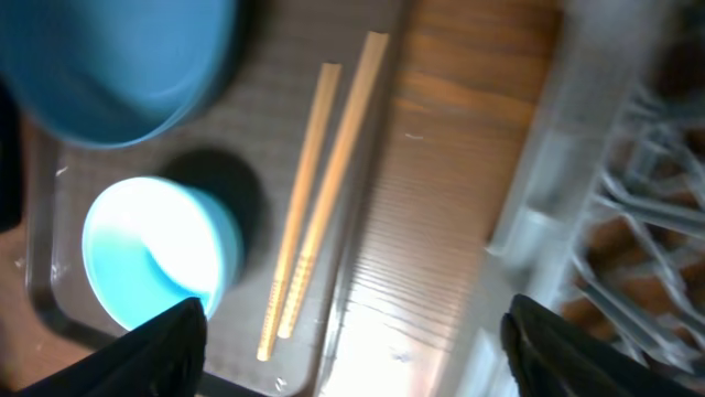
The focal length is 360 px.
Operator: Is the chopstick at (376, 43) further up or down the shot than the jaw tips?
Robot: Up.
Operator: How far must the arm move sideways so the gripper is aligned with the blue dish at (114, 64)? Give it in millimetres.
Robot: left 198
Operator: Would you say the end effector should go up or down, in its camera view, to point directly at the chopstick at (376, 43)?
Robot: up
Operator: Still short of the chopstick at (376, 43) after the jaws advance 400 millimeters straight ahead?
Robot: Nope.
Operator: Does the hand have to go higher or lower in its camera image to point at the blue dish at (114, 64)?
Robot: up
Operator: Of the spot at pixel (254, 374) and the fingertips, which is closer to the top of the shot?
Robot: The fingertips.
